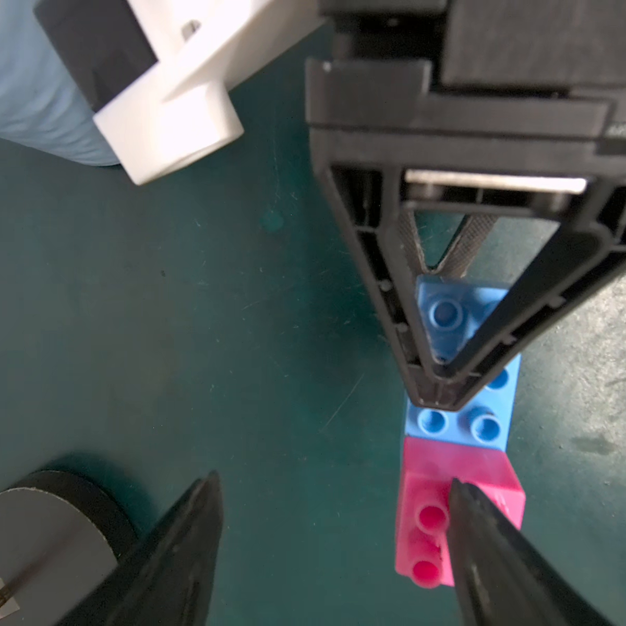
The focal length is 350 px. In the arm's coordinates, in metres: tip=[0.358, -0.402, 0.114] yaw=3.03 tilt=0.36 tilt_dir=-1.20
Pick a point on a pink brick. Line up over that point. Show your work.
Pink brick: at (436, 461)
Going straight down, the gripper lands at: (368, 375)
Offset right in the picture ≈ 0.026 m
Offset up in the picture ≈ 0.007 m (measured parallel to the ground, though from here the point appears below the landing spot)
Picture right, in the arm's axes = (cos(yaw), sin(yaw)) = (cos(3.03), sin(3.03)) = (-0.994, 0.111)
Picture up, in the arm's axes = (-sin(yaw), cos(yaw)) = (-0.111, -0.994)
Move = offset right × picture right + offset up × picture up = 0.026 × (-0.994, 0.111) + 0.007 × (-0.111, -0.994) = (-0.027, -0.004) m
Target = tip + move = (0.358, -0.402) + (-0.027, -0.004) = (0.331, -0.406) m
Distance to move = √((-0.027)² + (-0.004)²) = 0.027 m
Lined up already (within 0.02 m)? 0.027 ≥ 0.02, so no
